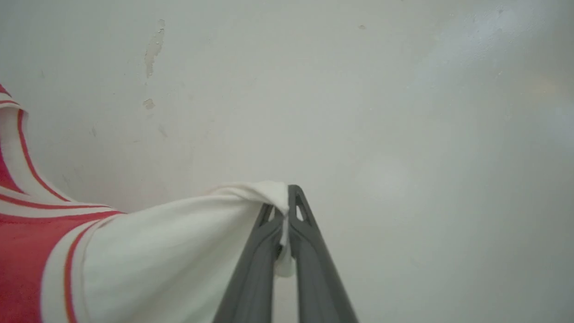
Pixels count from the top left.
[request] What's the range from the camera to point (342, 49)?
[reply] ~40.0 cm
[request] Estimate how far from the lens point (391, 65) is.
[reply] ~40.4 cm
[request] Give me the depth of point (76, 27).
[reply] ~35.7 cm
[request] Can you tell how far point (107, 43) is from the camera?
[reply] ~36.6 cm
[request] How far off is point (37, 94) from whoever took this picture?
[reply] ~34.6 cm
[request] Can you tell how far point (484, 244) is from the camera?
[reply] ~41.2 cm
